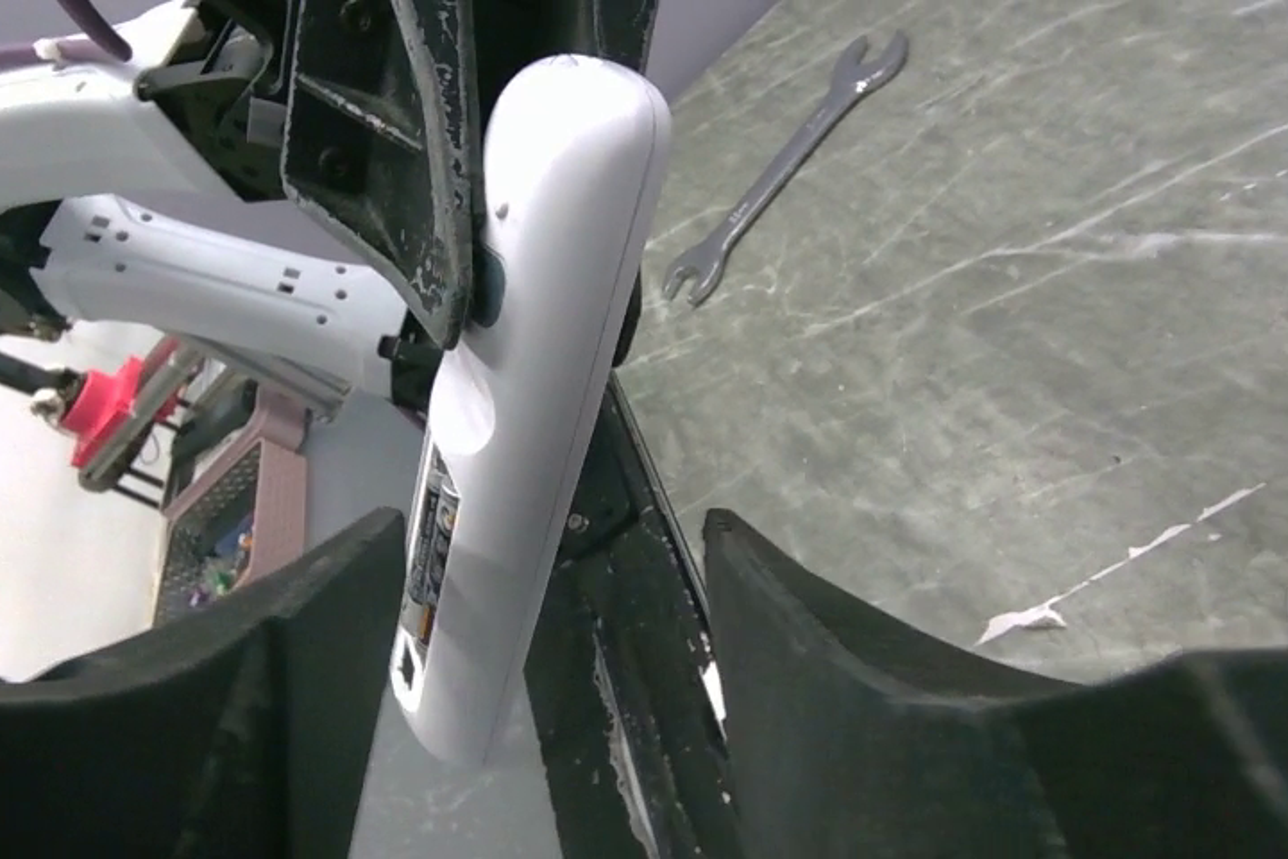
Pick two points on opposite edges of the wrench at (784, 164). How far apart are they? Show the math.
Real size ≈ 19.9 cm
Edge pixels: (672, 298), (869, 63)
Size in the image = √((869 - 672)² + (298 - 63)²) = 307 px
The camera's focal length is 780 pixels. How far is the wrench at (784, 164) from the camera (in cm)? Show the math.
Depth = focal length · real size / size in the image = 780 · 19.9 / 307 = 50.6 cm
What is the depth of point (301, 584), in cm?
10.1
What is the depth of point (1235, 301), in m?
0.311
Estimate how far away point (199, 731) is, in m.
0.066
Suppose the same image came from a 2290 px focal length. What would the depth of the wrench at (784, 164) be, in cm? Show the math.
Depth = focal length · real size / size in the image = 2290 · 19.9 / 307 = 148.4 cm
